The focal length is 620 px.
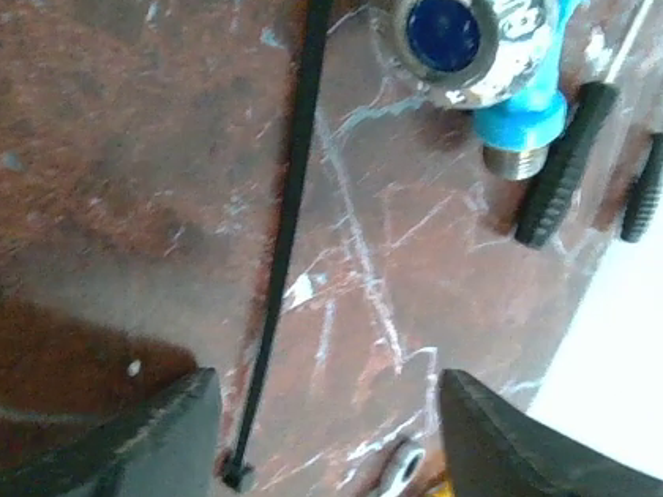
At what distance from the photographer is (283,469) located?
190 mm

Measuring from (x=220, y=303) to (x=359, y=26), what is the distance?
0.217ft

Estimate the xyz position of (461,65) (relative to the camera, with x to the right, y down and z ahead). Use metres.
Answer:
(0.026, -0.037, 0.130)

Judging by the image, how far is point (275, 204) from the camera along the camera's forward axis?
0.137m

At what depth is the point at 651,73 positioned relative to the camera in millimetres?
318

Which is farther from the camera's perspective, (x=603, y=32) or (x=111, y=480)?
(x=603, y=32)

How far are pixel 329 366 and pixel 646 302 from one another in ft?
1.208

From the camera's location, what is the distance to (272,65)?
0.393ft

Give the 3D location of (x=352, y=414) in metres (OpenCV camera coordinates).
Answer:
(0.007, 0.058, 0.213)

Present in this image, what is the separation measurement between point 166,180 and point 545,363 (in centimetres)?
38.4

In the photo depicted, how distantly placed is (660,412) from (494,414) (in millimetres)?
433

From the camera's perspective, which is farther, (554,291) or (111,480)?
(554,291)

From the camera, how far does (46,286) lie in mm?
101

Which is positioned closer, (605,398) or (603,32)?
(603,32)

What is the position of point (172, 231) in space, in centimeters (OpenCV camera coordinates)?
(-3.0, -0.3, 11.7)

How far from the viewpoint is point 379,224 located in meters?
0.175

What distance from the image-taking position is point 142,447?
0.300 ft

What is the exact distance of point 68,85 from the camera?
0.091m

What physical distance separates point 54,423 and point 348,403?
11.2 centimetres

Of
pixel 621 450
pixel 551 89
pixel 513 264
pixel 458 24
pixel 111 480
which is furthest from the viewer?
pixel 621 450

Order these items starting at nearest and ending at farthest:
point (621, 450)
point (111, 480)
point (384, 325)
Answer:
point (111, 480), point (384, 325), point (621, 450)

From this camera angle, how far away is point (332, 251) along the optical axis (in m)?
0.162
